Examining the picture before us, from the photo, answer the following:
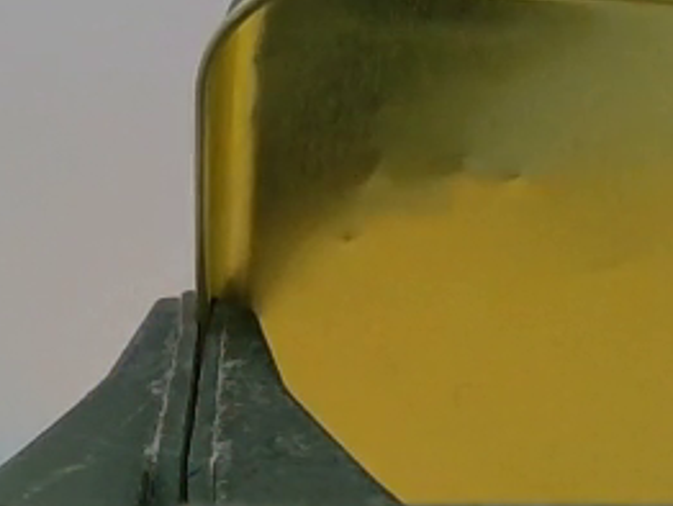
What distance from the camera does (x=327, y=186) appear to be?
0.433 ft

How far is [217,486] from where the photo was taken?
0.081m

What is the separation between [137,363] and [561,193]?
0.205ft

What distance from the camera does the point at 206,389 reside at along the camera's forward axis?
10.7 centimetres

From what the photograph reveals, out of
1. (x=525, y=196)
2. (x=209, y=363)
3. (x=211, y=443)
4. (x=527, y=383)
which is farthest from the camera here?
(x=527, y=383)

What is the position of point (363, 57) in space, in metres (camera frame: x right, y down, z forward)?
(0.003, -0.023, 0.120)

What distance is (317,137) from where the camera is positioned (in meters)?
0.126

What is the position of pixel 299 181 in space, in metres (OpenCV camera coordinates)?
(-0.005, -0.009, 0.130)

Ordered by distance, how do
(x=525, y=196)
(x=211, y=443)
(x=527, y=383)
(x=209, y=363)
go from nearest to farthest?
(x=211, y=443), (x=209, y=363), (x=525, y=196), (x=527, y=383)

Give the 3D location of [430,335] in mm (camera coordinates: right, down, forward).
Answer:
(14, 12, 152)

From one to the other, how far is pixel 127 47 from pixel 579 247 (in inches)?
18.00

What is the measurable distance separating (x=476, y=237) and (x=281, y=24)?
4.4 cm

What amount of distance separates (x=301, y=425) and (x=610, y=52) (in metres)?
0.064

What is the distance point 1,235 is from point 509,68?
559mm

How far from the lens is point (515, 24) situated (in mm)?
122

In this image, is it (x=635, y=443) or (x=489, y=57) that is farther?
(x=635, y=443)

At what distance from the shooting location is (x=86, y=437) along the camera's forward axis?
0.300 feet

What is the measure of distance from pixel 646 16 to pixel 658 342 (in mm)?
56

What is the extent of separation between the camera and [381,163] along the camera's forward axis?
0.430ft

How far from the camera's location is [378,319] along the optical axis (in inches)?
5.83

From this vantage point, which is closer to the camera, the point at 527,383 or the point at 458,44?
the point at 458,44

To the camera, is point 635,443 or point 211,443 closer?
point 211,443

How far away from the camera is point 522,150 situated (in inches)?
5.28
